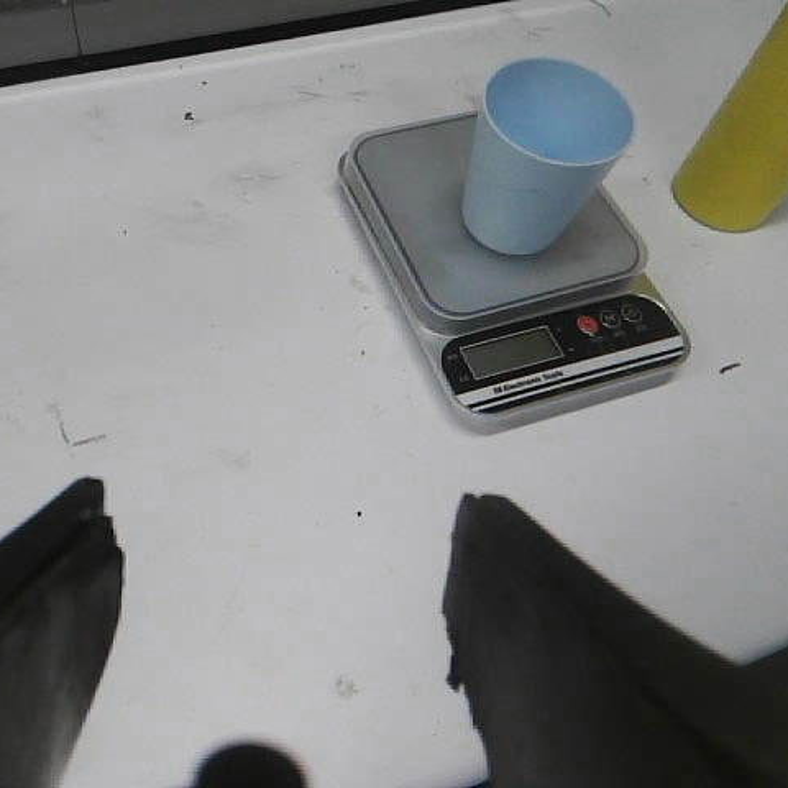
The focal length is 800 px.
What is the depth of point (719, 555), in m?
0.406
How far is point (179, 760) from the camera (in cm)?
33.8
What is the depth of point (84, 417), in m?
0.420
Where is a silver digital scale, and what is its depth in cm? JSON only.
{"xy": [560, 329], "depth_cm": 44.7}
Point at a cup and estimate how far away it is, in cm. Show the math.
Position in the image: (554, 123)
Edge pixels: (479, 115), (591, 195)
Size in the image = √((591 − 479)² + (195 − 115)²) = 138 px
Real size ≈ 7.0 cm
Depth = focal length × real size / size in the image = 800 × 7.0 / 138 = 40.6 cm
